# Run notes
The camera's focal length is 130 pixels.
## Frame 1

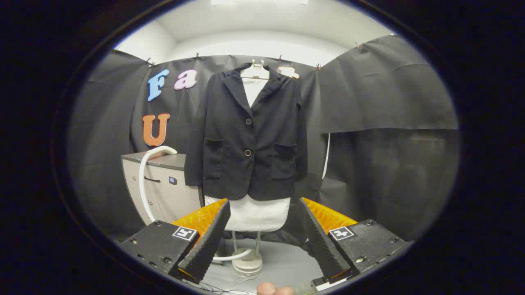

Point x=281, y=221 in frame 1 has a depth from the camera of 49.4 cm.
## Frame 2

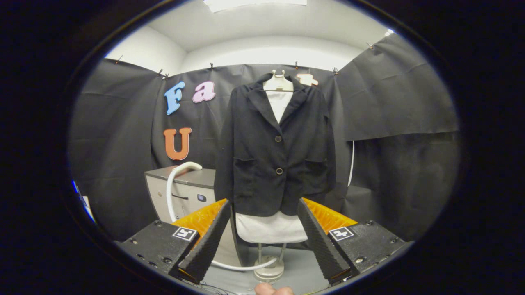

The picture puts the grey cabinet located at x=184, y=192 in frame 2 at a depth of 46.0 cm.
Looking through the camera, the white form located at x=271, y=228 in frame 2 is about 42.8 cm away.
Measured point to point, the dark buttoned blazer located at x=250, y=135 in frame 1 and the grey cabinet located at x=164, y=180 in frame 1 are 43.6 cm apart.
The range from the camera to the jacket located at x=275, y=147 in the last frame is 47.0 cm.
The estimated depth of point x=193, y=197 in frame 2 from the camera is 46.1 cm.
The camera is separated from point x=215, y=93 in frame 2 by 94.9 cm.
